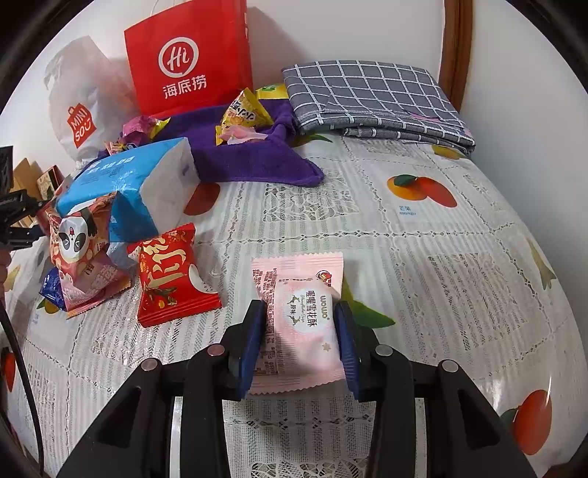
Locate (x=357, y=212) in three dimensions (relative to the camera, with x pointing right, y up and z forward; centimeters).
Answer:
(4.9, 3.1, 17.9)

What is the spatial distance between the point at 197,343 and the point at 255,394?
43mm

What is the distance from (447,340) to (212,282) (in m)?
0.152

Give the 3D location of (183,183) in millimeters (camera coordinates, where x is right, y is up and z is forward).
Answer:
(-105, 61, 183)

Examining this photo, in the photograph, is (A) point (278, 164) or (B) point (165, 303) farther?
(A) point (278, 164)

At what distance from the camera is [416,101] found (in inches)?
12.79

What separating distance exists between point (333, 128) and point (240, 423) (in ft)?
1.055

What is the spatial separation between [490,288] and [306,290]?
14.4 cm

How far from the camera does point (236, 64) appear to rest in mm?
280

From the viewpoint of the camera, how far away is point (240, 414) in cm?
8.7

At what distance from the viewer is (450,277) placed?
0.134 m

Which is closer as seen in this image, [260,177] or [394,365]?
[394,365]

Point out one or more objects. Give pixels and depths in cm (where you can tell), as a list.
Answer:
- tissue pack (129,184): 12.6 cm
- red snack packet (171,274): 11.8 cm
- folded grey checked cloth (375,99): 31.5 cm
- pink snack packet (301,316): 9.8 cm
- tablecloth (441,257): 14.6 cm
- panda-print packet (79,239)

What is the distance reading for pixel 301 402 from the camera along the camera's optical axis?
9.1 centimetres

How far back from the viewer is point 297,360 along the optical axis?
0.299ft

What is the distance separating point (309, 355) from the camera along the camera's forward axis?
9.2cm

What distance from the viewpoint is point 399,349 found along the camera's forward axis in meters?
0.106

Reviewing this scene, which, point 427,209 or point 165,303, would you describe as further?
point 427,209
